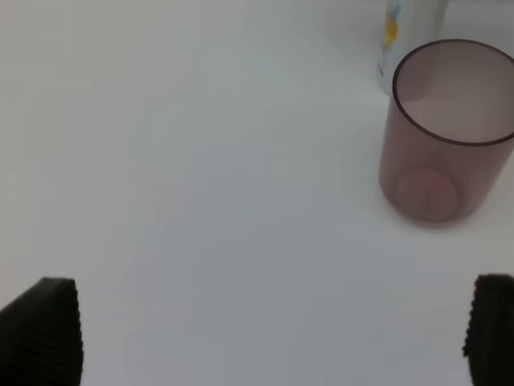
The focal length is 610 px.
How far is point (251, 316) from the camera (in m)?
0.352
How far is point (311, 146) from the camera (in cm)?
41.9
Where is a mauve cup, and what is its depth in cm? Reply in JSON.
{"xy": [461, 107], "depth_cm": 36.9}
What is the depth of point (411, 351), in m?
0.336
